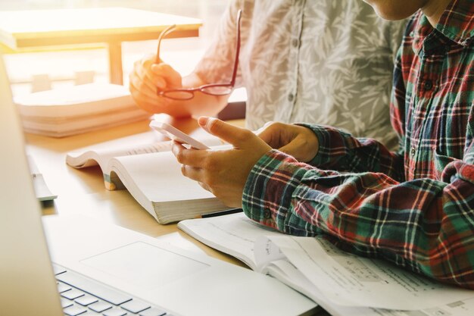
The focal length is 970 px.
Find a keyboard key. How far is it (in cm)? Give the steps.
Location: (93, 288)
Edges: (59, 274), (127, 301)
Span in the image = sqrt((127 - 59)^2 + (301 - 274)^2) = 73 px
Actual span ≈ 9.2 cm
Depth = focal length * actual span / span in the image = 970 * 9.2 / 73 = 122.2 cm
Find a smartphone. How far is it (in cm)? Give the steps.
Location: (176, 135)
Edges: (150, 122), (210, 148)
Span in the image = sqrt((210 - 150)^2 + (148 - 122)^2) = 65 px
Actual span ≈ 9.6 cm
Depth = focal length * actual span / span in the image = 970 * 9.6 / 65 = 143.3 cm
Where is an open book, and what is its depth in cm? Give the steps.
Location: (151, 178)
Edges: (70, 152), (226, 208)
Span in the image = sqrt((226 - 70)^2 + (208 - 152)^2) = 166 px
Actual span ≈ 26.8 cm
Depth = focal length * actual span / span in the image = 970 * 26.8 / 166 = 156.6 cm
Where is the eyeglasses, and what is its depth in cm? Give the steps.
Location: (206, 87)
Edges: (157, 93), (238, 57)
Span in the image = sqrt((238 - 157)^2 + (93 - 57)^2) = 89 px
Actual span ≈ 19.7 cm
Depth = focal length * actual span / span in the image = 970 * 19.7 / 89 = 214.7 cm
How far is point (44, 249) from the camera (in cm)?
97.9
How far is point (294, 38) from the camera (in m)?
2.142
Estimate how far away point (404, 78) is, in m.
1.727
